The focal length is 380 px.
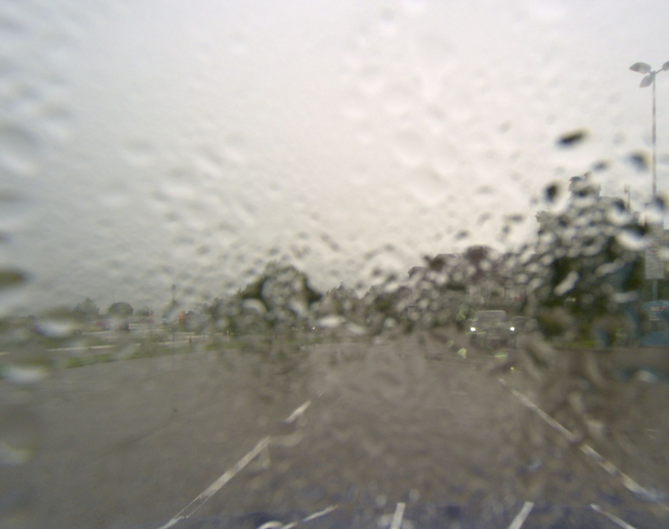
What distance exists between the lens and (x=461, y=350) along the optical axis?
14883 mm

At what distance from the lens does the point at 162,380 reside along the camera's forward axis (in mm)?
10330

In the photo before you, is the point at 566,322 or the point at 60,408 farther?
the point at 566,322

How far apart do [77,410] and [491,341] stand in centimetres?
1282

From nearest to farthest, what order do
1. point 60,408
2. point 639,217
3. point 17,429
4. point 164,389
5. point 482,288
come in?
point 17,429, point 60,408, point 164,389, point 639,217, point 482,288

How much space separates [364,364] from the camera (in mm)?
11799

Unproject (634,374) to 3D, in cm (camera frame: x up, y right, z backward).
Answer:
(-261, 734, -783)

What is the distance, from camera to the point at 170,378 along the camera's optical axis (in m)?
10.7

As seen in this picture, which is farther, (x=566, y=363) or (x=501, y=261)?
(x=501, y=261)

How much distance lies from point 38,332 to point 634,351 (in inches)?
1874

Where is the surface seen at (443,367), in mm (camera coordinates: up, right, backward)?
(-3000, 3245, -10498)

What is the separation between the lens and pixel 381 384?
8413 millimetres

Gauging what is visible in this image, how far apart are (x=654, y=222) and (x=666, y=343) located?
4693 millimetres

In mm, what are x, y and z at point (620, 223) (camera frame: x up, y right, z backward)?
(1915, 12713, -15104)

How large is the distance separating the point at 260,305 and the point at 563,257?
735 inches

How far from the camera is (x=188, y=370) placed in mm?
11726

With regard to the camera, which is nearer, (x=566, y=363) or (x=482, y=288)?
(x=566, y=363)

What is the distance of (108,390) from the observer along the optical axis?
9.19 meters

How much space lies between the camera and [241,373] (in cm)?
1095

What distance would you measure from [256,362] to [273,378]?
3086 millimetres

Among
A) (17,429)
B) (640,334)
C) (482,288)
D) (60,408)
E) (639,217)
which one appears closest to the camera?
(17,429)

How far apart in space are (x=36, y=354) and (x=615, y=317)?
46374mm

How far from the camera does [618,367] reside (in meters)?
8.78
